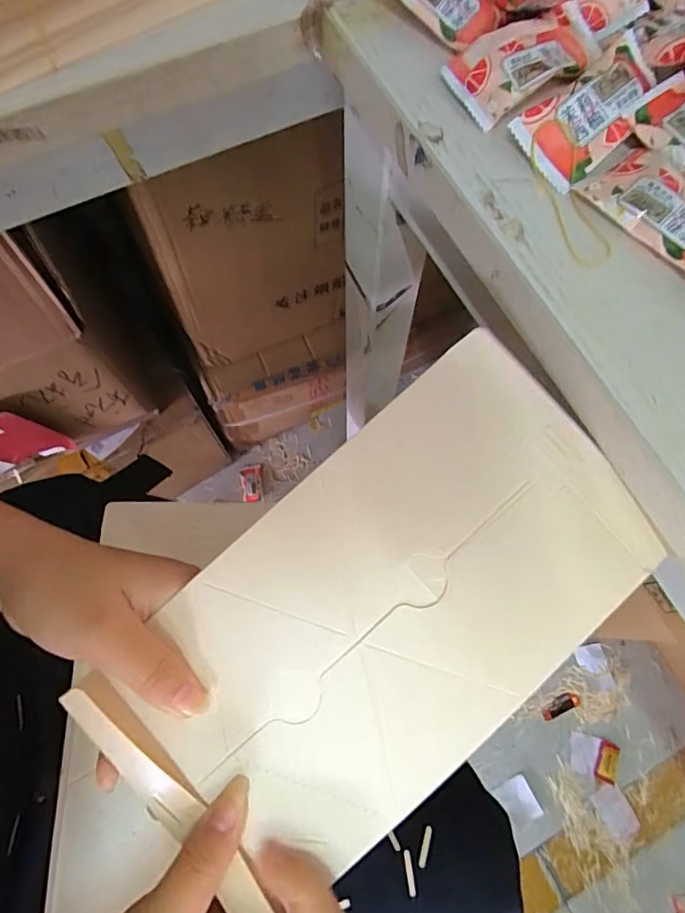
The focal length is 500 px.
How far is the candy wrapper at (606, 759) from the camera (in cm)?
80.9
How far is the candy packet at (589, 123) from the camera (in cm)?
22.6
